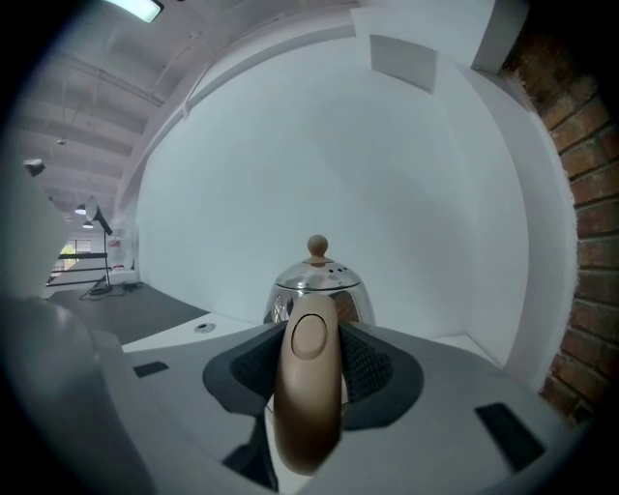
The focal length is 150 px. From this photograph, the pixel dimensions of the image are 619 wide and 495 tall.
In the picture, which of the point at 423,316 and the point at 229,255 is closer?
the point at 423,316

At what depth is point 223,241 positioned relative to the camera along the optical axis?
1.466 feet

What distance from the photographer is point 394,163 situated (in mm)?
281

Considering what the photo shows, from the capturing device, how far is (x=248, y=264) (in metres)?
0.410

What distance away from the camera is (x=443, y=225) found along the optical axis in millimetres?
247

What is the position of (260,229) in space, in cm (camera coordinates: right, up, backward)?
(-13.5, 5.8, -39.6)

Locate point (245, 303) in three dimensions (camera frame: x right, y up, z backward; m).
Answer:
(-0.196, -0.163, -0.414)

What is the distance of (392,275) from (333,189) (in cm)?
23.7

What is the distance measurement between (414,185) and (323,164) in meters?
0.222

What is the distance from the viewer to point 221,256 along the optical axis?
1.475 feet

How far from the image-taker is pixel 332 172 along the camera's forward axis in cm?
33.0

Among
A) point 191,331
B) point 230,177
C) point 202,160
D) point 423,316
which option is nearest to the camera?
point 423,316

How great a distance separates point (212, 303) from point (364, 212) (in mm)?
583

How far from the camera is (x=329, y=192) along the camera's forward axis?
33.3cm

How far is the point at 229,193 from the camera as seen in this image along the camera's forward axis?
1.456ft

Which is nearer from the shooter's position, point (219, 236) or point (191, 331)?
point (191, 331)

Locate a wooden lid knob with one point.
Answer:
[316, 247]

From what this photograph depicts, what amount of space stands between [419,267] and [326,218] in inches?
9.19
